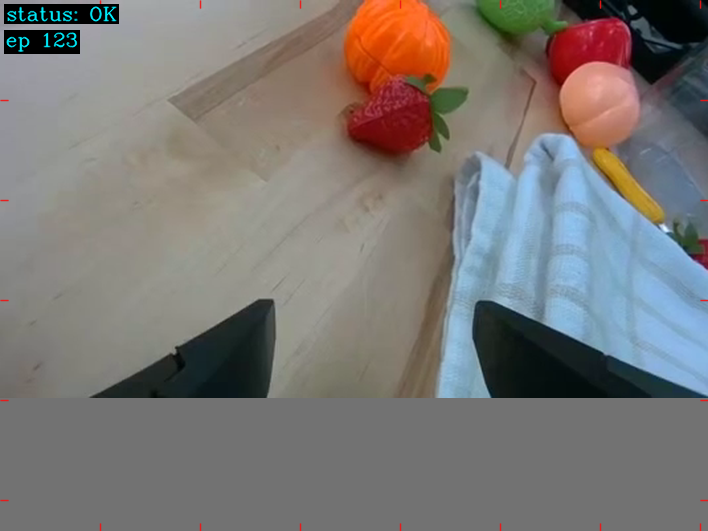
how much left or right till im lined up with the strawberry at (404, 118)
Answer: 0.017 metres right.
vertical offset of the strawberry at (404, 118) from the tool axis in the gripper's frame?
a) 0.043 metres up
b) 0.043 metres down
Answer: a) 0.043 metres up
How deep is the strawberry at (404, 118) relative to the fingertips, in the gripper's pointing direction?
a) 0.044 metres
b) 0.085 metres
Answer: b) 0.085 metres
